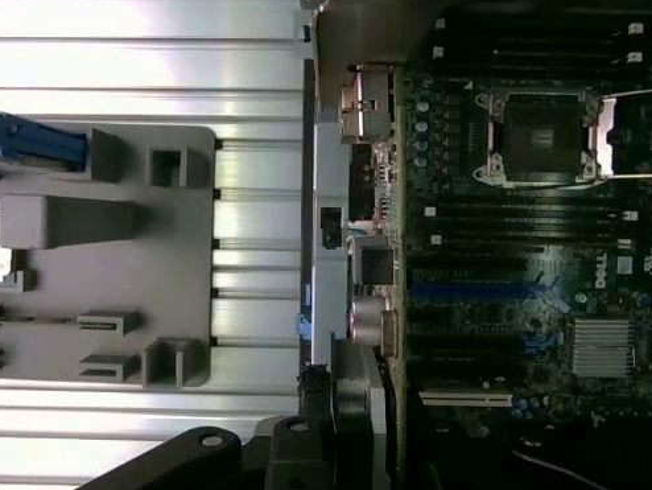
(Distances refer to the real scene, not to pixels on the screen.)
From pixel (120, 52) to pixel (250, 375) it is 28.2cm.
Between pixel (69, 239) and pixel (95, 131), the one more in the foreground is pixel (69, 239).
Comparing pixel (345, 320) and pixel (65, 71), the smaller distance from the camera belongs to pixel (345, 320).
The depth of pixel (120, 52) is 41.4cm.
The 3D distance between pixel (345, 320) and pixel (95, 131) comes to 25.2cm.
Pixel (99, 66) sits 41.6cm from the camera.
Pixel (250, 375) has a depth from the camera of 42.8cm.
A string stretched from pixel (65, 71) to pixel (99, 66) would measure 2.9cm.
